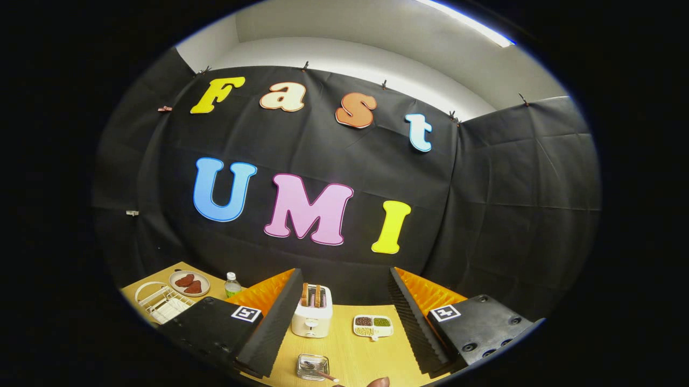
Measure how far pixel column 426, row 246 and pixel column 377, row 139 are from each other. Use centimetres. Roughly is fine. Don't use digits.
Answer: sixty-nine centimetres
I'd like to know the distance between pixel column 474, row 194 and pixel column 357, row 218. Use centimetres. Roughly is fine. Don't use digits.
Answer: sixty-three centimetres
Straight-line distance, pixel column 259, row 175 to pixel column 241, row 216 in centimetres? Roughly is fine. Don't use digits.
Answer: twenty-one centimetres
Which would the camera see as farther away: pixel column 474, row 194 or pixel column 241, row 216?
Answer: pixel column 474, row 194
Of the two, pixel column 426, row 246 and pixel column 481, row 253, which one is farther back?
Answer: pixel column 426, row 246
